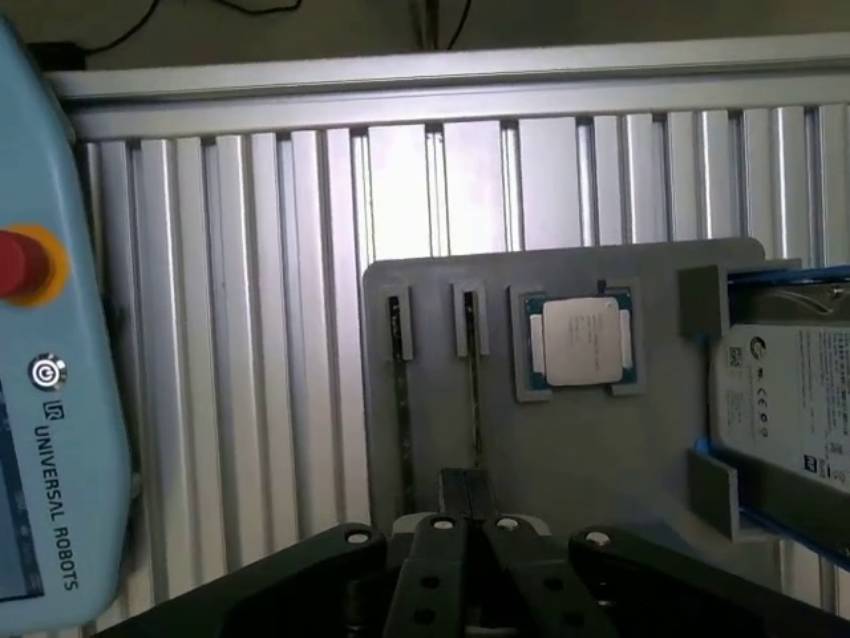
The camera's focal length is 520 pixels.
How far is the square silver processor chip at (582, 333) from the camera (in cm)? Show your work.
True span ≈ 4.2 cm
Edges: (580, 298), (585, 384)
Span in pixels = √((585 - 580)² + (384 - 298)²) = 86 px
Distance from the camera = focal length × true span / span in pixels = 520 × 4.2 / 86 = 25.4 cm
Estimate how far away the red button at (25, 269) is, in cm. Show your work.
True span ≈ 2.5 cm
Edges: (25, 235), (25, 294)
Span in pixels = 294 - 235 = 59 px
Distance from the camera = focal length × true span / span in pixels = 520 × 2.5 / 59 = 22.0 cm
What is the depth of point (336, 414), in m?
0.280
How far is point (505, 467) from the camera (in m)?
0.269
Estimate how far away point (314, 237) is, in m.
0.279
